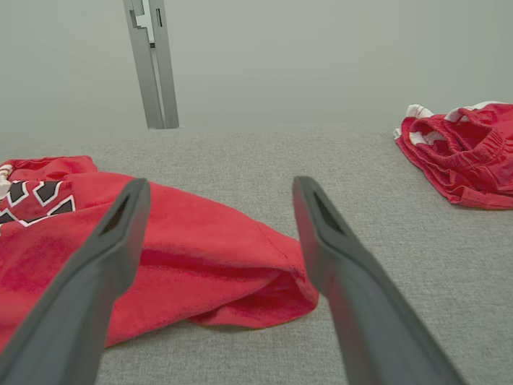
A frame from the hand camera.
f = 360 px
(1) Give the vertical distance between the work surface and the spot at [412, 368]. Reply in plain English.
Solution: The spot at [412, 368] is 0.152 metres above the work surface.
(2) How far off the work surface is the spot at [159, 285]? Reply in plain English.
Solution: The spot at [159, 285] is 0.029 metres above the work surface.
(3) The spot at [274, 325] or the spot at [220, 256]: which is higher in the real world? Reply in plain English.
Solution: The one that's higher is the spot at [220, 256].
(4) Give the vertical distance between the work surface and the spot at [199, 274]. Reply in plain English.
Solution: The spot at [199, 274] is 0.032 metres above the work surface.
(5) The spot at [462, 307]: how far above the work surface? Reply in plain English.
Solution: Measured up from the work surface, the spot at [462, 307] is at 0.000 metres.
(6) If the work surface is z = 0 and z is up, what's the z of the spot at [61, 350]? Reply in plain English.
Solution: The spot at [61, 350] is 0.155 metres above the work surface.
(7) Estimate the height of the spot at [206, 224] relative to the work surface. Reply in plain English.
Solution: Measured up from the work surface, the spot at [206, 224] is at 0.046 metres.
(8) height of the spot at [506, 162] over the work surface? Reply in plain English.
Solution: Relative to the work surface, the height of the spot at [506, 162] is 0.038 metres.
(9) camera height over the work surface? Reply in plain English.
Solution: The camera is 0.212 metres above the work surface.
